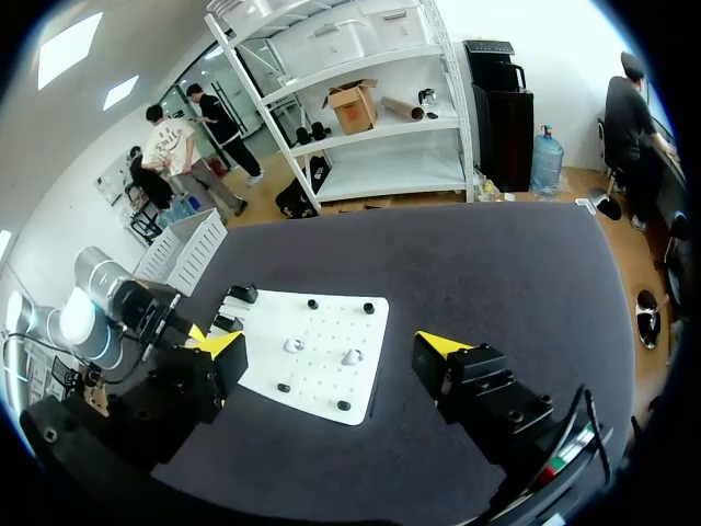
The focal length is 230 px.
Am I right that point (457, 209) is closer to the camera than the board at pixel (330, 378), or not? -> no
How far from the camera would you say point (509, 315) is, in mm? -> 208
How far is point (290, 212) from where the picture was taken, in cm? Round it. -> 180
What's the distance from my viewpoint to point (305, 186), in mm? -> 1633
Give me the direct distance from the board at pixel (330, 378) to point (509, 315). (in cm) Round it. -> 22
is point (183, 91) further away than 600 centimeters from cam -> no
